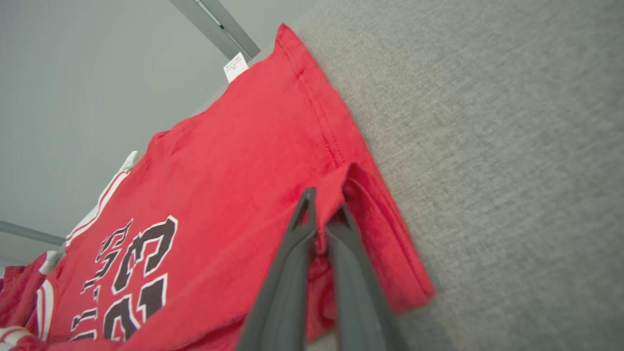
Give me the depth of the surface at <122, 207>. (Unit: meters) 0.249 m
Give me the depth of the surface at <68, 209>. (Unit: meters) 0.716 m
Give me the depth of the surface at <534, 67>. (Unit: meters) 0.089 m
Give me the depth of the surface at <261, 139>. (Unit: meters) 0.154 m
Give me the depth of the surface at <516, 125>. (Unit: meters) 0.084 m
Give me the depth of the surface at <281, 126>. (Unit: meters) 0.149 m
